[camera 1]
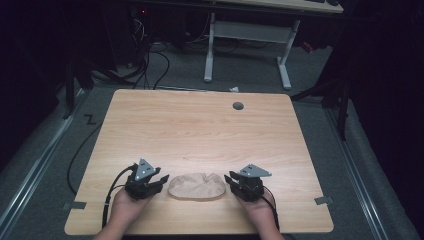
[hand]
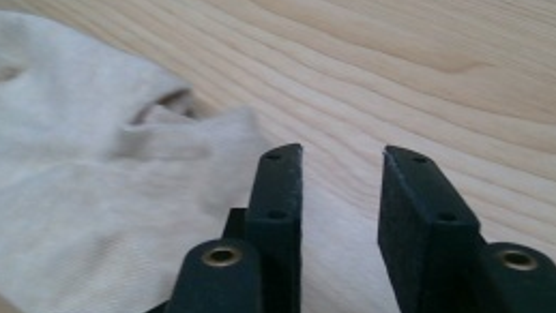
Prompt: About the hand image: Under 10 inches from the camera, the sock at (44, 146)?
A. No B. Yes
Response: B.

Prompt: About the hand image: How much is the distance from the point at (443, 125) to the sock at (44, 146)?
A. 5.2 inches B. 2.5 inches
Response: A.

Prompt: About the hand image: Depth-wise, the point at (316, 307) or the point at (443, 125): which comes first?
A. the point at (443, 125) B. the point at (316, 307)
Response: B.

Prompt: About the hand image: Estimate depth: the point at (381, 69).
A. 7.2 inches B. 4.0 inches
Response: A.

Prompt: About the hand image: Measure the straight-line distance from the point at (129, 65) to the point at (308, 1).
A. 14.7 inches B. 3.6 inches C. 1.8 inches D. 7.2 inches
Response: B.

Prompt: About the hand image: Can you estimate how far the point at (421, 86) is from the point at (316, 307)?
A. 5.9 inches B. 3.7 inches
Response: B.

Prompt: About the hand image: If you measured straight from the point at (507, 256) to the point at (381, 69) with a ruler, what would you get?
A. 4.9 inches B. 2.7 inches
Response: A.

